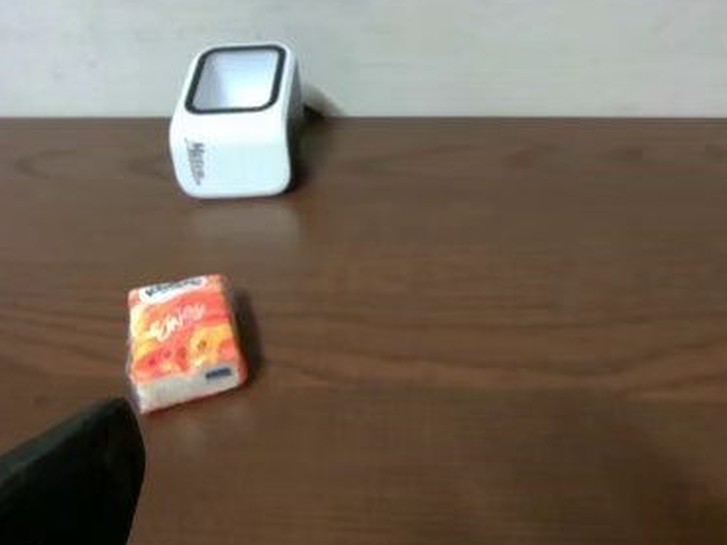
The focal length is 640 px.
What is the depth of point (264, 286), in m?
0.400
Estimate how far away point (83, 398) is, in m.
0.324
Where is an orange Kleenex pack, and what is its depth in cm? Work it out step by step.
Pixel: (185, 364)
Edges: (131, 352), (235, 330)
Size in the image = √((235 − 131)² + (352 − 330)²) = 106 px
Actual size ≈ 5.0 cm
Depth = focal length × actual size ÷ size in the image = 640 × 5.0 ÷ 106 = 30.2 cm
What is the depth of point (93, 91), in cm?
63.3
